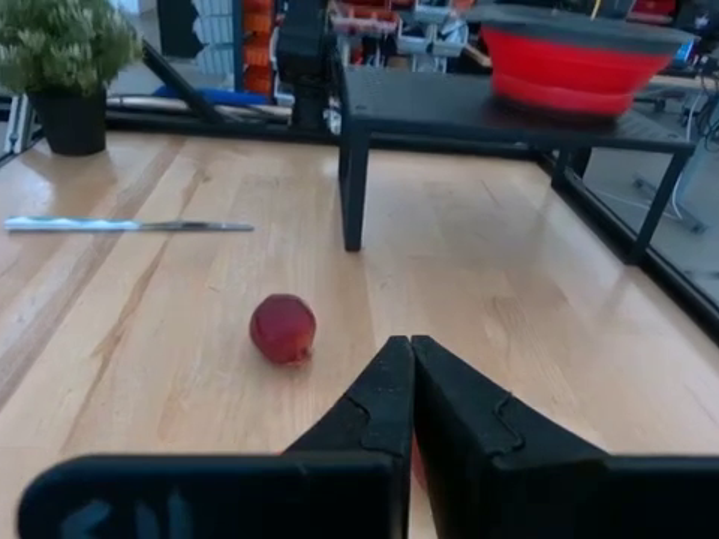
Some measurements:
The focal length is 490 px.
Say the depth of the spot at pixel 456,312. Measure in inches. Around 16.5 in.
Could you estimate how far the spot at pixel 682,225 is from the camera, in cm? Around 270.7 cm.
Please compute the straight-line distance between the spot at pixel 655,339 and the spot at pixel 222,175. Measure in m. Around 0.502 m.
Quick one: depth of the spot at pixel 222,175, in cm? Around 60.8 cm.
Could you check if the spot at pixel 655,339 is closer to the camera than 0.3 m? No.
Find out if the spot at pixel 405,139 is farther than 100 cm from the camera No.
